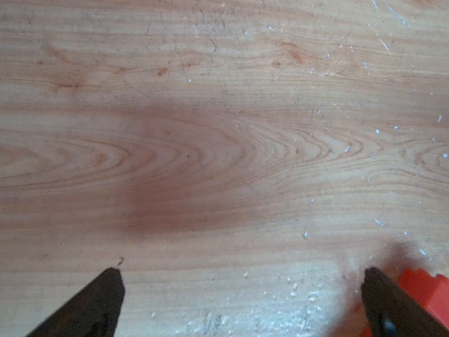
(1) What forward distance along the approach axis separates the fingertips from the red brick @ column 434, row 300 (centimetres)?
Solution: Around 3.1 centimeters.
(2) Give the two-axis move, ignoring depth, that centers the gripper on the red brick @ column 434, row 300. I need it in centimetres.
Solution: Right 12.0 centimeters; down 6.2 centimeters.
